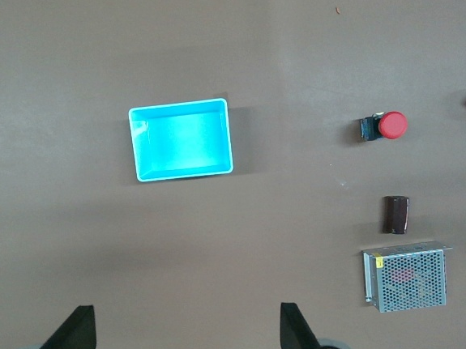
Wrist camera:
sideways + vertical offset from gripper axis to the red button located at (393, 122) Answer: 27.1 centimetres to the right and 13.7 centimetres up
